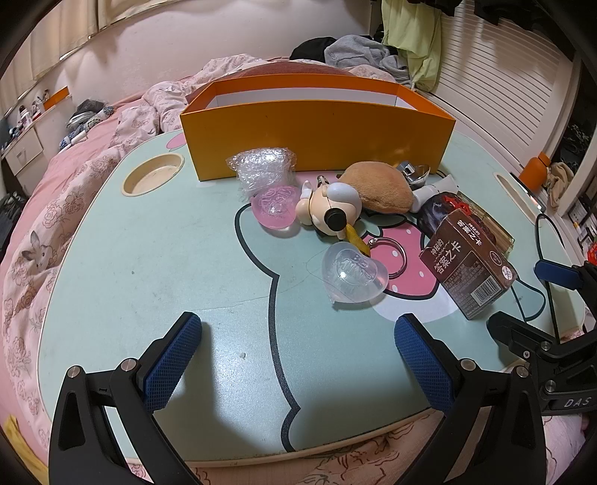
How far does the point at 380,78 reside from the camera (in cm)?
74.7

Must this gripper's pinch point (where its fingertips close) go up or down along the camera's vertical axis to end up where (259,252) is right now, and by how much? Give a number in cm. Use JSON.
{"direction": "up", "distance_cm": 3.4}

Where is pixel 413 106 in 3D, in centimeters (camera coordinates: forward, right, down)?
(21.4, 14.2, -17.6)

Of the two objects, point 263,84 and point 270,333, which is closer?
point 270,333

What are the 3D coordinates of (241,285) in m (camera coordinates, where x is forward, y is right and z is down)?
(0.128, -0.032, 0.021)

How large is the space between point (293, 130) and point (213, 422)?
190 millimetres

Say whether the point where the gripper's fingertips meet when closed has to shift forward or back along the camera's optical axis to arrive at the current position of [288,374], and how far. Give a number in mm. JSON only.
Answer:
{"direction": "back", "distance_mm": 32}

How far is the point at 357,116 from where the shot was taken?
150 millimetres

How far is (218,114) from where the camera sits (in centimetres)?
13.9

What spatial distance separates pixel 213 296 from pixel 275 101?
0.134 meters

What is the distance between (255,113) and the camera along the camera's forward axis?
0.464 ft

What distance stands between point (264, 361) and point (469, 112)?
3.185 ft

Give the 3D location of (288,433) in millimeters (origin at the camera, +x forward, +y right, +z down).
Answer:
(81, -4, 84)

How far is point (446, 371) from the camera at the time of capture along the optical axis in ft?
0.196

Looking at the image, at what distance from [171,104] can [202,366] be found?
2.343 ft

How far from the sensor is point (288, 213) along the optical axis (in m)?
0.147

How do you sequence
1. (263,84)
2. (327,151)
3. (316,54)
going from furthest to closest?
(316,54), (263,84), (327,151)

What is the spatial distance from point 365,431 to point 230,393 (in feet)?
0.222

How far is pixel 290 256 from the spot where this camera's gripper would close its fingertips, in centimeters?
3.2

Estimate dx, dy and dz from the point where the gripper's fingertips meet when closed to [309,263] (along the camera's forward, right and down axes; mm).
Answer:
(7, 8, -27)

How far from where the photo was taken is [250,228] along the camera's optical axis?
15.5 centimetres

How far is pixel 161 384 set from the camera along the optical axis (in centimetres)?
6.4

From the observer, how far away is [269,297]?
124 mm

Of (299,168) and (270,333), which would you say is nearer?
(270,333)

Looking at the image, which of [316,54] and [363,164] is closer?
[363,164]

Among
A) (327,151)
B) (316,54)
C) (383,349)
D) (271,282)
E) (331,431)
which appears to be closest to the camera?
(331,431)

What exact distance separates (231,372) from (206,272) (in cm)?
6.2
